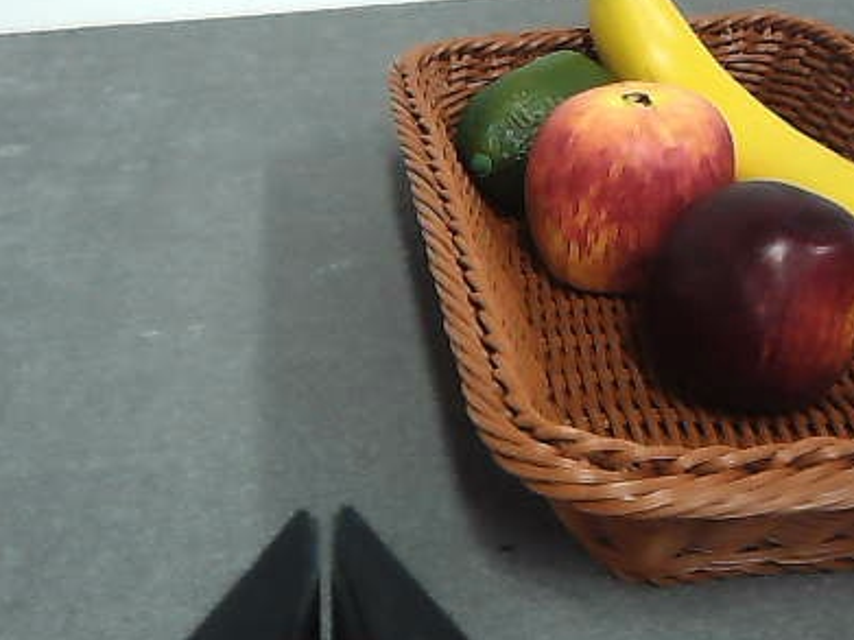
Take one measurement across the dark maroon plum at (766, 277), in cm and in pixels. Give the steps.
Actual size ~ 6.7 cm
Opposite edges: (704, 403), (809, 192)
Size in pixels = sqrt((809 - 704)**2 + (403 - 192)**2) = 236 px
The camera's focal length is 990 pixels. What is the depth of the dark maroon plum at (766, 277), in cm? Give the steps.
Distance = focal length * actual size / size in pixels = 990 * 6.7 / 236 = 28.1 cm
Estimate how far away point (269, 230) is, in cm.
43.5
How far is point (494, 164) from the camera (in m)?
0.39
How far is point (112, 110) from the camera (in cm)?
57.0
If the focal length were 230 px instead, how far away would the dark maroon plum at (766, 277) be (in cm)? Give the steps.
Distance = focal length * actual size / size in pixels = 230 * 6.7 / 236 = 6.5 cm
